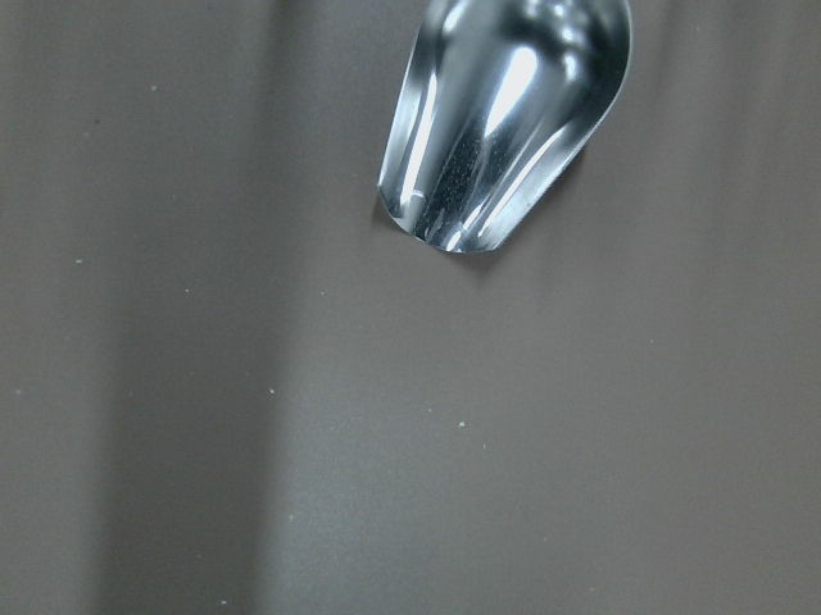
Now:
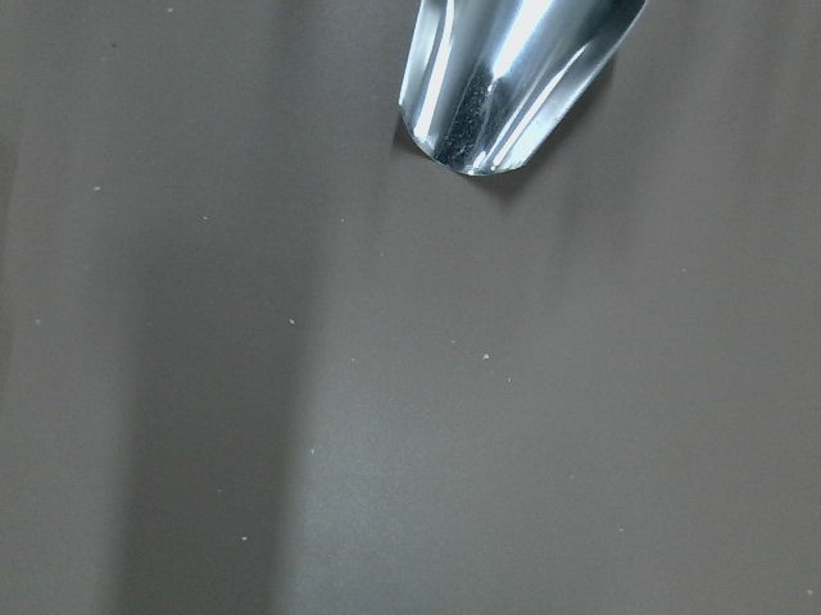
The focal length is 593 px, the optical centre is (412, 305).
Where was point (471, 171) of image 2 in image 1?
[449, 247]
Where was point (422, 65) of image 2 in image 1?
[401, 148]
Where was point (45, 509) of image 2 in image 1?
[21, 578]
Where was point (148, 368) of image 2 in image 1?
[127, 438]
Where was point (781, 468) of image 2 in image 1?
[746, 531]
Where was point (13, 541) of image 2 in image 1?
out of view
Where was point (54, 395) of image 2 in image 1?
[32, 465]
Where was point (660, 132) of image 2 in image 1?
[629, 210]
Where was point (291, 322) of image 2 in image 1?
[271, 392]
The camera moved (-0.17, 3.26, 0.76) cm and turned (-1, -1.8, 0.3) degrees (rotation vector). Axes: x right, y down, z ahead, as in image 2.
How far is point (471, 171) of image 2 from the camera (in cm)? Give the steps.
Same point in image 1: (449, 247)
Lens distortion: small
Corrected for the turn = (449, 247) rotated by (1, 1.8, -0.3) degrees = (467, 236)
Disparity in y = 236 − 171 = 65 px
Pixels from centre = 236 − 305 = -69 px
Depth = (focal length × move down − pixels from centre × move ahead) ÷ disparity = (593 × 3.26 − (-69) × 0.76) ÷ 65 = (1933.18 − (-52.44)) ÷ 65 = 1985.62 ÷ 65 = 30.5 cm
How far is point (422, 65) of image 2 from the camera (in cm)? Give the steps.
Same point in image 1: (401, 148)
Lens distortion: small
Corrected for the turn = (401, 148) rotated by (1, 1.8, -0.3) degrees = (419, 137)
Disparity in y = 137 − 65 = 72 px
Pixels from centre = 137 − 305 = -168 px
Depth = (focal length × move down − pixels from centre × move ahead) ÷ disparity = (593 × 3.26 − (-168) × 0.76) ÷ 72 = (1933.18 − (-127.68)) ÷ 72 = 2060.86 ÷ 72 = 28.6 cm
